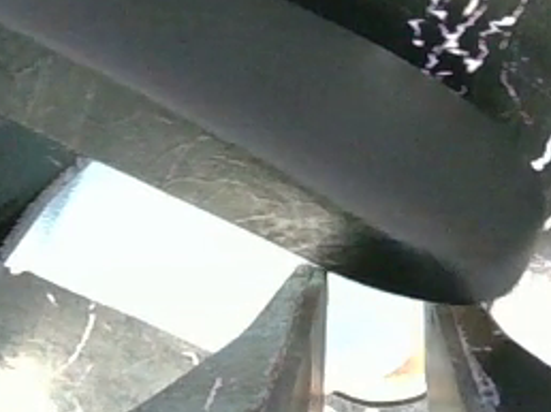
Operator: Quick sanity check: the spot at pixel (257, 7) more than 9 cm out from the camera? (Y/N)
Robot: Y
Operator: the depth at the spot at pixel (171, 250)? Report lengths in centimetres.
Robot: It's about 19.4 cm away.
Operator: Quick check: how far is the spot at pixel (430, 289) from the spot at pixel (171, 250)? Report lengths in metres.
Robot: Estimated: 0.097 m.
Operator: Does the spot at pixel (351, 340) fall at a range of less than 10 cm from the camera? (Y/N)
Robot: N
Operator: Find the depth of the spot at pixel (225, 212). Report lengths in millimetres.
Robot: Close to 108 mm.
